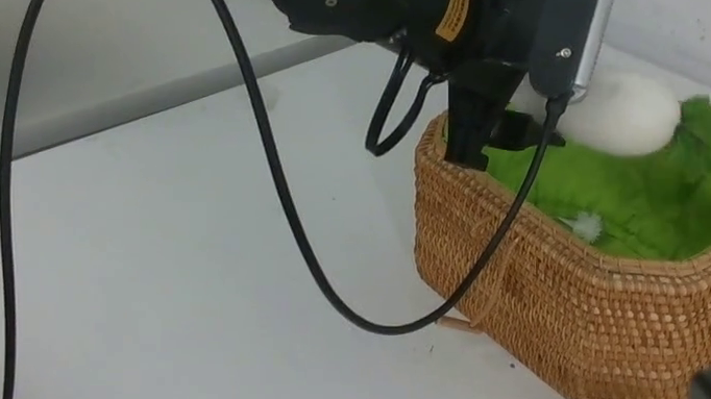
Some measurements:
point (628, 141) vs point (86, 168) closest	point (628, 141)
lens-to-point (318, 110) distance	103.2 centimeters
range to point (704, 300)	57.2 centimeters
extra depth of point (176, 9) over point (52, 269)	41.3 centimeters
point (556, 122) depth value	52.0 centimeters
